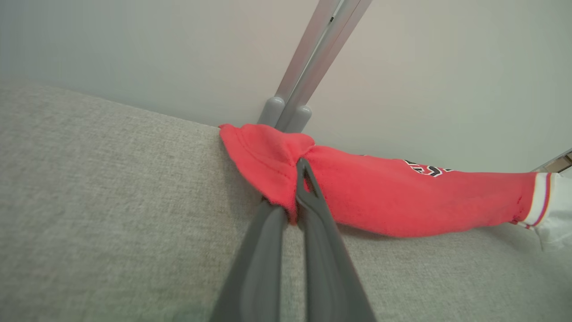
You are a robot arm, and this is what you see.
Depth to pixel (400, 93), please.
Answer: about 44.6 cm
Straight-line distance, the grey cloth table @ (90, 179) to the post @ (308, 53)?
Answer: about 35.7 cm
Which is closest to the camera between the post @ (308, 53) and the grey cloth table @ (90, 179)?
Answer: the grey cloth table
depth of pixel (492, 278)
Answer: about 17.5 cm
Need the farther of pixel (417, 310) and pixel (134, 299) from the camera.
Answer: pixel (417, 310)
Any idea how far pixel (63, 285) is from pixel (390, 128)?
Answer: about 56.3 cm
